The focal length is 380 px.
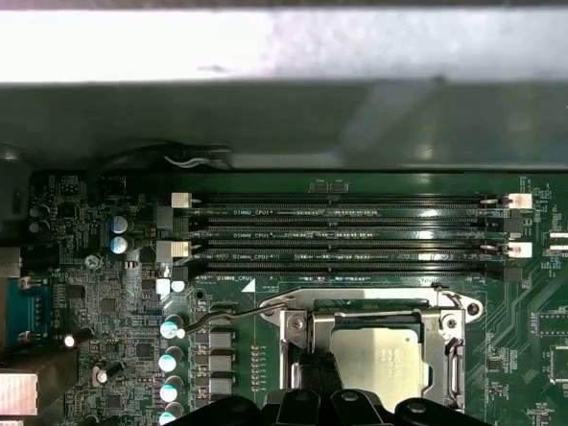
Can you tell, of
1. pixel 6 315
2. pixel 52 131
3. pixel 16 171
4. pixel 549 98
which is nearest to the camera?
pixel 549 98

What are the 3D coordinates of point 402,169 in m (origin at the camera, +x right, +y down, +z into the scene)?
(0.052, -0.019, 0.168)

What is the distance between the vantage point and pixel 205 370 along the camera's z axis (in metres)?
0.174

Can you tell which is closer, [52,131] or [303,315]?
[52,131]

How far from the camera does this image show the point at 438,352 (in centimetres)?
16.7

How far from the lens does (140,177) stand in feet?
0.578

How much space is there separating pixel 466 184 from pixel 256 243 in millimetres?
100

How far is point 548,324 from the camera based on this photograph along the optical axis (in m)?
0.174

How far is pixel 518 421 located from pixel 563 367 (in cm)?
3.3

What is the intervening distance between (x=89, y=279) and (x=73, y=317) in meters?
0.019

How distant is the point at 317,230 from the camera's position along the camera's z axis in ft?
0.568

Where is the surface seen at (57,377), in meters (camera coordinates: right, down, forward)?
(-0.097, 0.070, 0.161)

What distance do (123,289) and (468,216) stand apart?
0.532 ft

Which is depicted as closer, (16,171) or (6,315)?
(16,171)

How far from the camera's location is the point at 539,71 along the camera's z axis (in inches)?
2.49

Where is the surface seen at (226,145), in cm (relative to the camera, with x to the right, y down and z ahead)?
(-2.0, -2.4, 13.6)

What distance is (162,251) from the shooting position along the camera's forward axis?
17.0cm

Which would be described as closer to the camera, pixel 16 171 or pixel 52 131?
pixel 52 131

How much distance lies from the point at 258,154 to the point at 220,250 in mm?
50

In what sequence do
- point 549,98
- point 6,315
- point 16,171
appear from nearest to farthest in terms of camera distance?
point 549,98, point 16,171, point 6,315

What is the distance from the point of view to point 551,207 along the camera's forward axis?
17.4 centimetres

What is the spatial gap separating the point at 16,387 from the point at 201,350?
0.235ft

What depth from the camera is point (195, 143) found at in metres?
0.135
